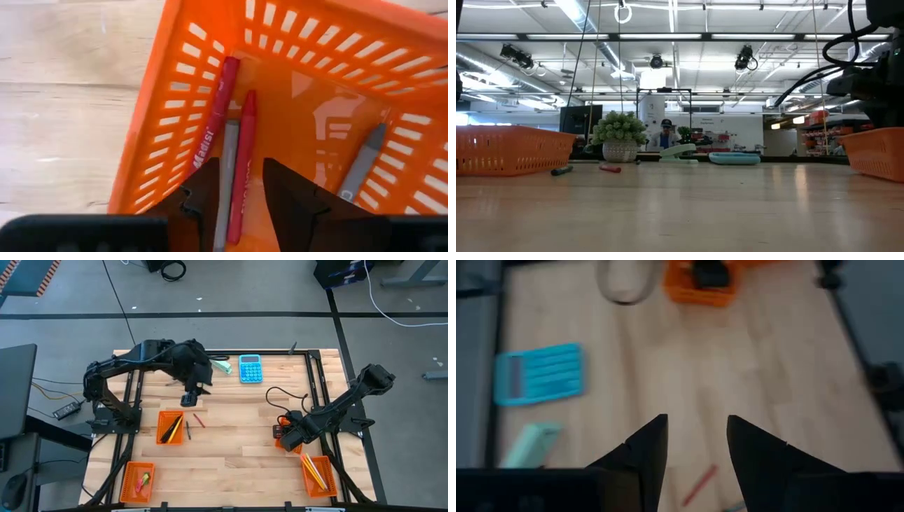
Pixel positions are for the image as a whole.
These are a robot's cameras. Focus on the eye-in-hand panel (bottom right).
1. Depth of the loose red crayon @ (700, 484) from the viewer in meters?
0.398 meters
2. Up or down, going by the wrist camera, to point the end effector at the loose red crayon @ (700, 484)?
Down
